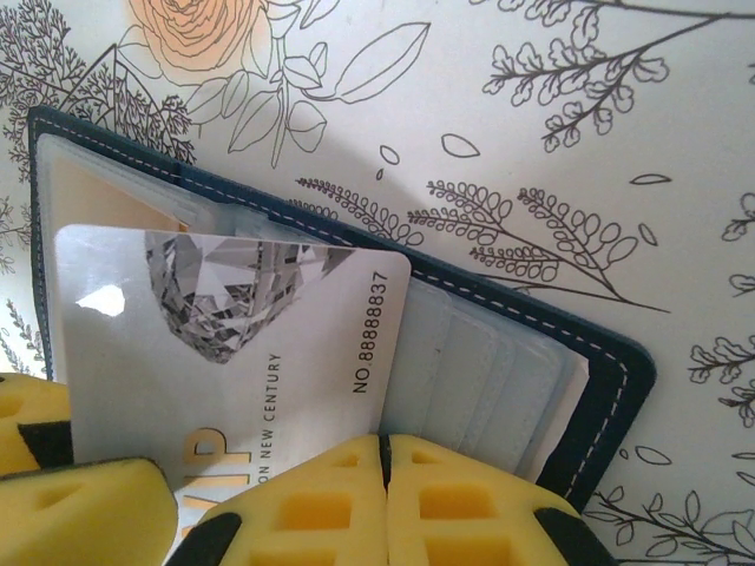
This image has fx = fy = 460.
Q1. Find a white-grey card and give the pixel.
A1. 214,355

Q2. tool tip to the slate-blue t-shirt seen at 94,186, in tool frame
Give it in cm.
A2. I don't see any slate-blue t-shirt in this image.

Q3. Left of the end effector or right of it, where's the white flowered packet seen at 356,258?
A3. I'd need a view that shows the white flowered packet, and this one doesn't.

